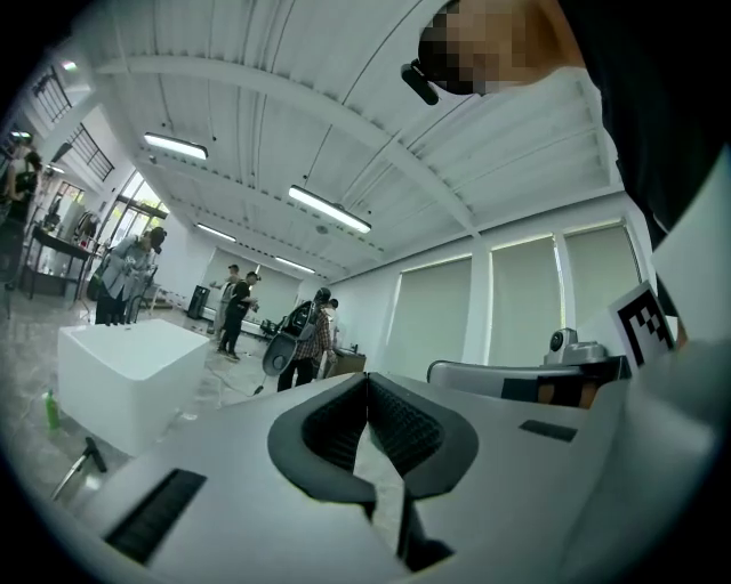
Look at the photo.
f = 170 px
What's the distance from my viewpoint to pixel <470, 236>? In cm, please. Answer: About 226.8 centimetres
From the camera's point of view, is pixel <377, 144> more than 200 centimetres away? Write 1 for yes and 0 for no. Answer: 0
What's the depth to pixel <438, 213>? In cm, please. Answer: About 215.6 centimetres
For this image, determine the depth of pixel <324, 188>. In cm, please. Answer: About 220.0 centimetres
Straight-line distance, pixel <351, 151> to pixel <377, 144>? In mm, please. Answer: About 408 millimetres
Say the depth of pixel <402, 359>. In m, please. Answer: About 2.709 metres
